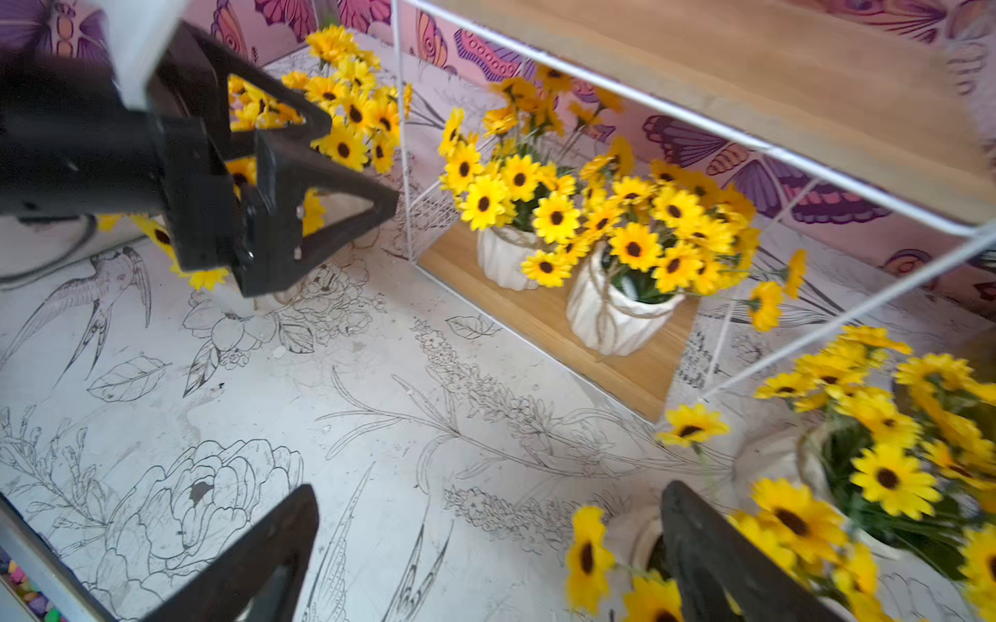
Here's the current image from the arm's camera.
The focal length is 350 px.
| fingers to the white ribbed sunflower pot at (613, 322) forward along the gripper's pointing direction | 219 millimetres |
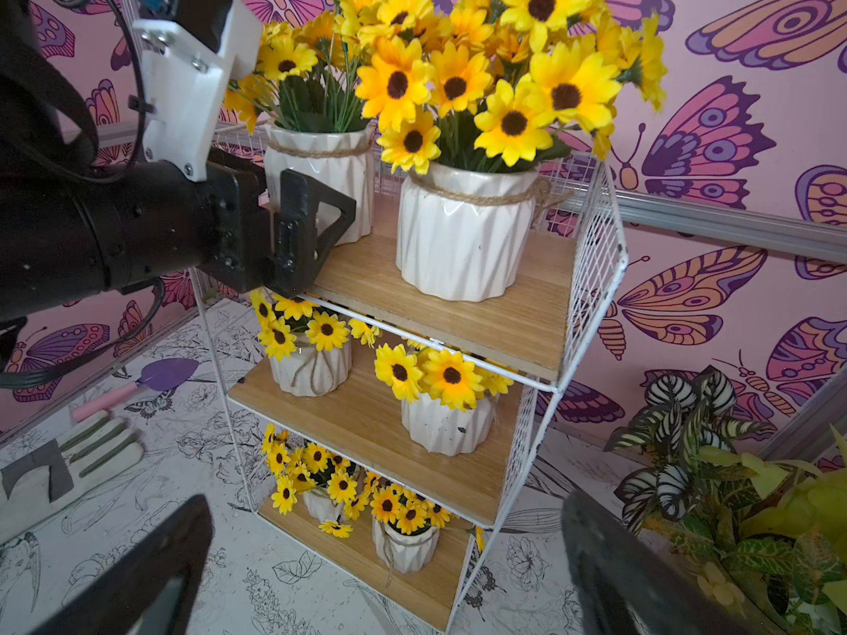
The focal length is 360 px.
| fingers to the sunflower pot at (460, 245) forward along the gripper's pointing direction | 152 millimetres |
